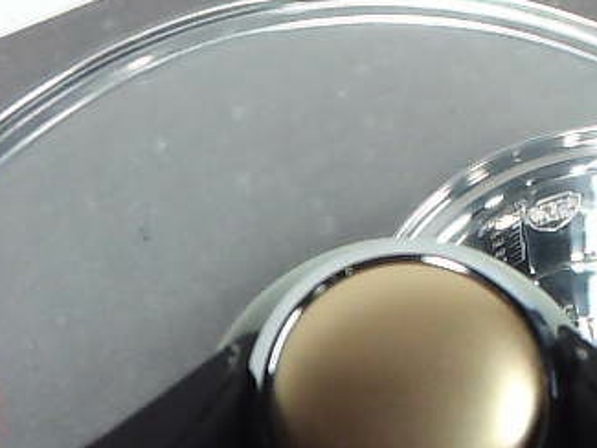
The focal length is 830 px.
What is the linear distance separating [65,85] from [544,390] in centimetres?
12.9

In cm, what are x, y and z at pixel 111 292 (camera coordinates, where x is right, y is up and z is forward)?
(-4.4, -1.6, 20.7)

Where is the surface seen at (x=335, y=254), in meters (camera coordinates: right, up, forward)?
(0.005, -0.004, 0.119)

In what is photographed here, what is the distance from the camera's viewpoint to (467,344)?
10.7 cm

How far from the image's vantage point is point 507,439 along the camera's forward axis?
0.103 m

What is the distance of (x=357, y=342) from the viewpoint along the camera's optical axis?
0.359 ft

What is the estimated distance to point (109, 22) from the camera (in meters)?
0.776

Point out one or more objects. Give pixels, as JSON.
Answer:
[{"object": "glass lid", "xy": [173, 171]}]

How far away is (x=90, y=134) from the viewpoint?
0.199 m

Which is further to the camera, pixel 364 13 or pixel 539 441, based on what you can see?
pixel 364 13

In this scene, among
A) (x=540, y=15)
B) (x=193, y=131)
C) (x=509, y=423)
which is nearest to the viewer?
(x=509, y=423)

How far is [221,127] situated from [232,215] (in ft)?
0.071

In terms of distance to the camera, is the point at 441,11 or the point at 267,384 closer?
the point at 267,384

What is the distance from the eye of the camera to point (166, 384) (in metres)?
0.198

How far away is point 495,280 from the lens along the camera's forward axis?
0.370 ft

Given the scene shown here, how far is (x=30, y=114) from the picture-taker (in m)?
0.191

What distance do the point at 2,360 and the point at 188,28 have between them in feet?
0.286

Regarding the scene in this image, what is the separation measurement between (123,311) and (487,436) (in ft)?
0.397
